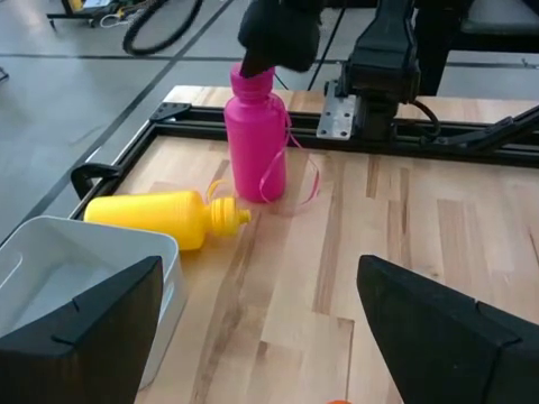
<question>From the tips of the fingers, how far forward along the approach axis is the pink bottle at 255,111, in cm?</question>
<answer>32.4</answer>
